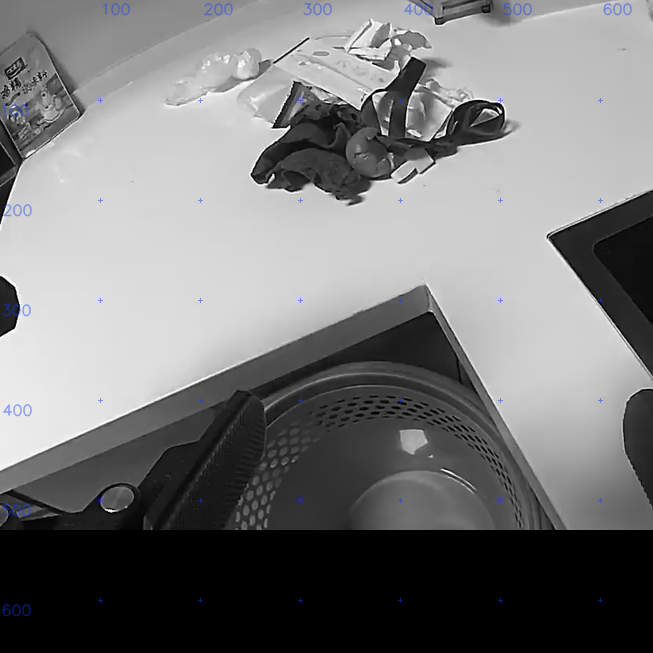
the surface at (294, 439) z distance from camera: 42 cm
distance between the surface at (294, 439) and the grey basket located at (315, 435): 2 cm
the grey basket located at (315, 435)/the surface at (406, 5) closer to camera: the grey basket located at (315, 435)
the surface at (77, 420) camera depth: 35 cm
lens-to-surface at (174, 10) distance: 68 cm
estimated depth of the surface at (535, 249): 33 cm
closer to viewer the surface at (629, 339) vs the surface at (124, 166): the surface at (629, 339)
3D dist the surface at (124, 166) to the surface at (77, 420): 32 cm
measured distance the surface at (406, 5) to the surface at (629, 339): 58 cm
